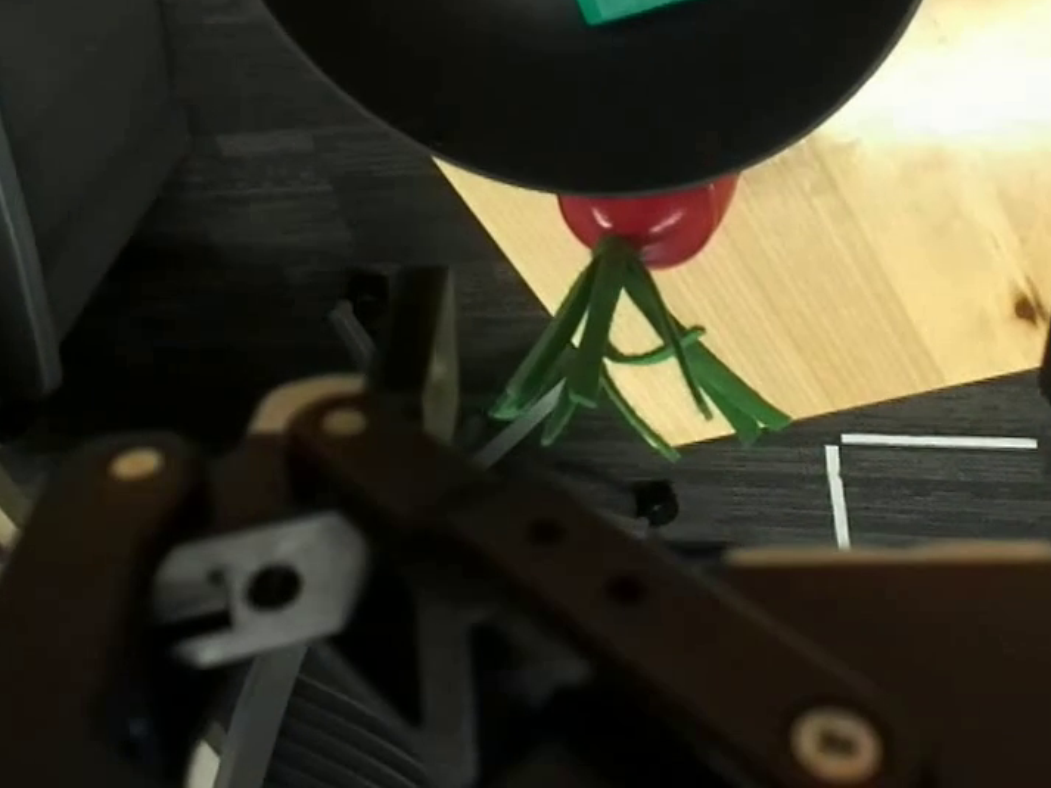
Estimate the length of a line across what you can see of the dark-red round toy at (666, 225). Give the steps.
Real size ≈ 4.4 cm
Opposite edges: (575, 237), (721, 219)
Apparent size = √((721 − 575)² + (237 − 219)²) = 147 px
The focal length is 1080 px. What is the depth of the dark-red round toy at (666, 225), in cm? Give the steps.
Depth = focal length × real size ÷ apparent size = 1080 × 4.4 ÷ 147 = 32.3 cm
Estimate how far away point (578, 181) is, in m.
0.286
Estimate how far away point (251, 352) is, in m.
1.837
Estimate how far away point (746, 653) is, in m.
0.073
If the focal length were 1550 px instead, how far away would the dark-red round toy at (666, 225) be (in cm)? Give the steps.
Depth = focal length × real size ÷ apparent size = 1550 × 4.4 ÷ 147 = 46.4 cm
